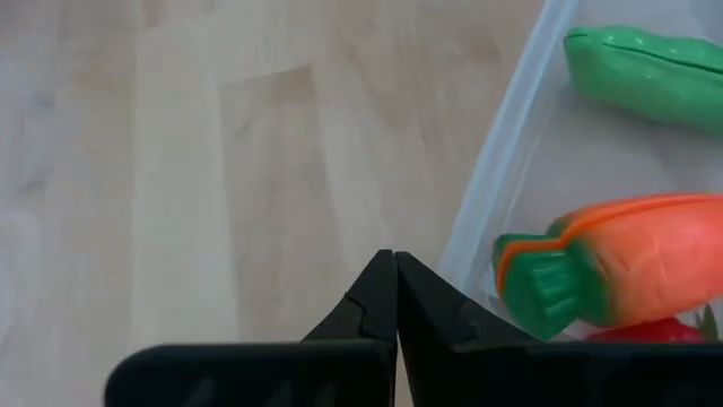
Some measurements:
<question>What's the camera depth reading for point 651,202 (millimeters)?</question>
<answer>120mm.</answer>
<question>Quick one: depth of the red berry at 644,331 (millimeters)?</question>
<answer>116mm.</answer>
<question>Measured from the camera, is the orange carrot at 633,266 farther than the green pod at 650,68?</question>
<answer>No.</answer>
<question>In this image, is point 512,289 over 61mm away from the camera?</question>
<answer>Yes.</answer>
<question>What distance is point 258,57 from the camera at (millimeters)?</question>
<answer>186mm.</answer>
